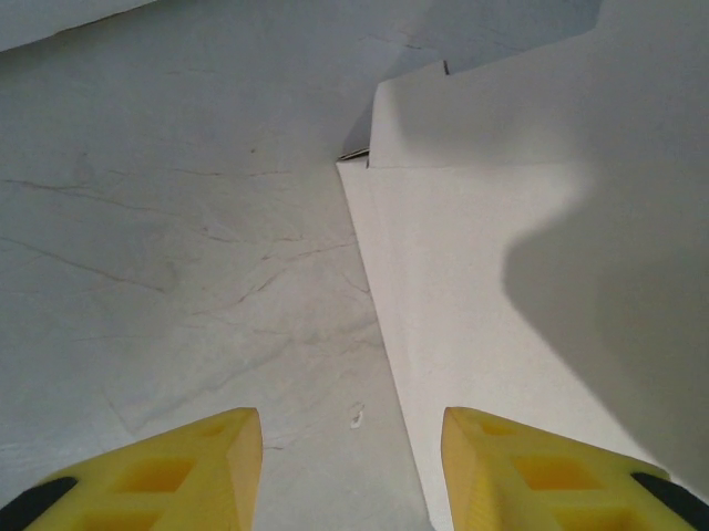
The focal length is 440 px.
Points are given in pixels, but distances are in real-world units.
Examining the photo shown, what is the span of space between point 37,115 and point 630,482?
0.541ft

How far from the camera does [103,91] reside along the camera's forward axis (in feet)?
0.438

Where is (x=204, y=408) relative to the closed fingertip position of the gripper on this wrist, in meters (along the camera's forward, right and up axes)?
(0.072, -0.055, -0.019)

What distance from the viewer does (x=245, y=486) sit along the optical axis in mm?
80

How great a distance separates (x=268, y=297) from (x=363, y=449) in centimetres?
9.2

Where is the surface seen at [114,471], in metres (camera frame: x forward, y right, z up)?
(0.065, -0.035, -0.031)

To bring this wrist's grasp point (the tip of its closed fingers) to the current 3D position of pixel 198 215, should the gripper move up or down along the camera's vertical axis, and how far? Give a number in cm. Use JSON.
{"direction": "up", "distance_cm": 5.3}

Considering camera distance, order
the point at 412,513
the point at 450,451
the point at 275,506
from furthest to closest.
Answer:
1. the point at 412,513
2. the point at 275,506
3. the point at 450,451

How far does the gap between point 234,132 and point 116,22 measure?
4.7 centimetres

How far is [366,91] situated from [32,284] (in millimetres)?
138

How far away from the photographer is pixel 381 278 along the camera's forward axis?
0.599ft

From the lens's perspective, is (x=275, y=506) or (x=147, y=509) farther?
(x=275, y=506)

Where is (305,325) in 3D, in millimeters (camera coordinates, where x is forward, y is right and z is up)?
(181, -18, -24)

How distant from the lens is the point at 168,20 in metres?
0.139

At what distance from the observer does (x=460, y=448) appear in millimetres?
80

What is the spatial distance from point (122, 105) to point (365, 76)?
0.092 meters

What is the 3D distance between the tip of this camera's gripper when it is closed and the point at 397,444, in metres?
0.136

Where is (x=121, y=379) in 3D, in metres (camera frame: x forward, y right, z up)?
(0.148, -0.078, -0.039)

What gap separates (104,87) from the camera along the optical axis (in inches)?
5.25

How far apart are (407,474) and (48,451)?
15.9 centimetres

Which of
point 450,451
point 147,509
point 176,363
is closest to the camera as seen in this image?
point 147,509

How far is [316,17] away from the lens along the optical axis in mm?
163

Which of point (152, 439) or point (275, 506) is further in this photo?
point (275, 506)

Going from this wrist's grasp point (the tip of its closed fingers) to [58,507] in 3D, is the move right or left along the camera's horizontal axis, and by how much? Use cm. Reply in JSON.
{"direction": "left", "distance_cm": 3.9}

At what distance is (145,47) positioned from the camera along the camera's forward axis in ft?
0.450

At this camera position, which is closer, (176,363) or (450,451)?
(450,451)

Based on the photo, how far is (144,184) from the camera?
0.143m
